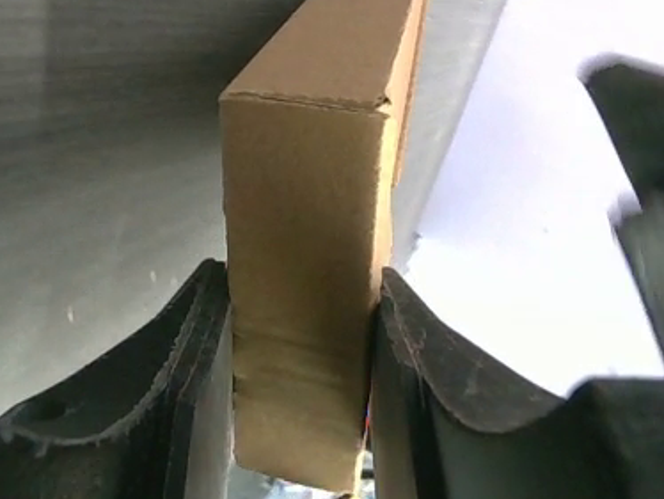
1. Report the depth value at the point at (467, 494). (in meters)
0.055 m.
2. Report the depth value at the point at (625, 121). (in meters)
0.264 m.
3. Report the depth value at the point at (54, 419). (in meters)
0.041 m.
